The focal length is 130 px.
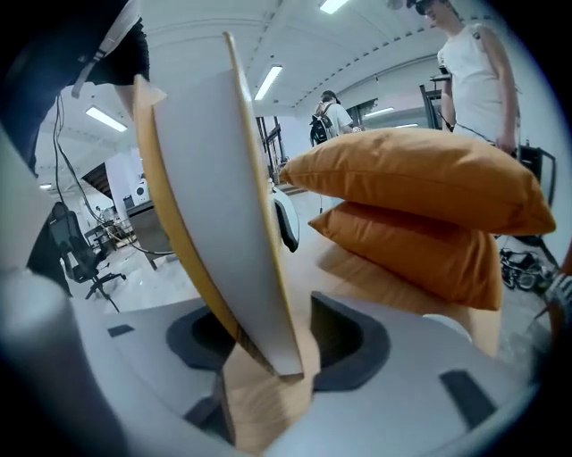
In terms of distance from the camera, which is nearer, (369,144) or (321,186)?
(369,144)

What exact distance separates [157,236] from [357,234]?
1.78 meters

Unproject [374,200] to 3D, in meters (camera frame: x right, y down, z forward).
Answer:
(0.125, -0.037, 0.157)

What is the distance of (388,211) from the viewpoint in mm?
172

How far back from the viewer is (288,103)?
3.14m

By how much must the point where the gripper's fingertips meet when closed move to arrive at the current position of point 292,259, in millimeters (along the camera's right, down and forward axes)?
(38, 22, 216)

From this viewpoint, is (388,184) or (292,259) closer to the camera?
(388,184)

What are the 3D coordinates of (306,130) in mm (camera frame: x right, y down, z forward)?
(792, -2975, 3550)

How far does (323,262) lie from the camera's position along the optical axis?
284 millimetres

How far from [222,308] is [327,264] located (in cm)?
24.7

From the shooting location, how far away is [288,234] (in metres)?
0.15

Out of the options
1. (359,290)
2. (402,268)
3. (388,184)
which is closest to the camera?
(388,184)

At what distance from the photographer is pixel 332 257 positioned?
28.9cm

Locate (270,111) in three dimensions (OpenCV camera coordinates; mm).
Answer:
(-280, -3424, 3204)

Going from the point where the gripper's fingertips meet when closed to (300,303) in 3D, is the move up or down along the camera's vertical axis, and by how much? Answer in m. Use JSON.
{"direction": "down", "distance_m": 0.074}

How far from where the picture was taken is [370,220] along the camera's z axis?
201 millimetres

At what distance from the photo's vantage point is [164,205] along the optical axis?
0.151ft

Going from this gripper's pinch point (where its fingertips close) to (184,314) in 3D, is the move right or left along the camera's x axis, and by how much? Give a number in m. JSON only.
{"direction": "left", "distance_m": 0.052}

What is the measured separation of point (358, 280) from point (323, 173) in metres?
0.20

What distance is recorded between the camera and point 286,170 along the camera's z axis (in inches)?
10.81

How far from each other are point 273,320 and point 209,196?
0.09m

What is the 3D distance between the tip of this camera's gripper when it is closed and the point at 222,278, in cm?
5.4

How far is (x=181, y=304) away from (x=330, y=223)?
28.5cm

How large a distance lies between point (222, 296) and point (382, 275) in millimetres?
266

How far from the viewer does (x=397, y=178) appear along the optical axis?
0.11 m

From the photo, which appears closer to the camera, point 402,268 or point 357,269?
point 402,268

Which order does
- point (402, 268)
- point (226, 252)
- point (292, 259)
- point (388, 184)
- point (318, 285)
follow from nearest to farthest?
point (226, 252), point (388, 184), point (402, 268), point (318, 285), point (292, 259)
